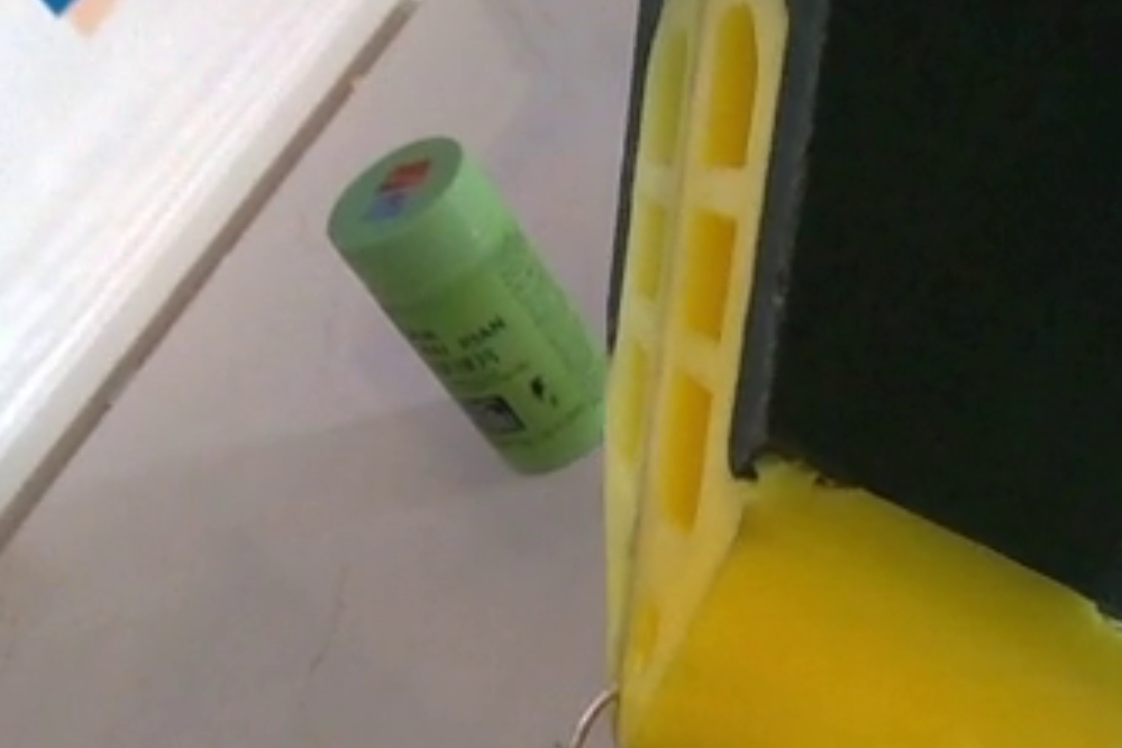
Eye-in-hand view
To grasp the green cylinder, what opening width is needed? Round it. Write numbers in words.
five centimetres

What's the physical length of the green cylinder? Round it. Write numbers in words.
eleven centimetres

